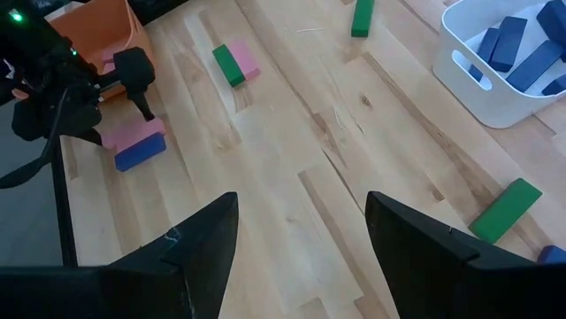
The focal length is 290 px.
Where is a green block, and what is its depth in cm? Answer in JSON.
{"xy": [519, 196], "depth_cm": 29.0}
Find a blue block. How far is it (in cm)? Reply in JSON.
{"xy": [130, 158], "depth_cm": 41.6}
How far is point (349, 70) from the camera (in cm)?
40.6
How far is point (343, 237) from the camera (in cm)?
32.6
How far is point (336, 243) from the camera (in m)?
0.326
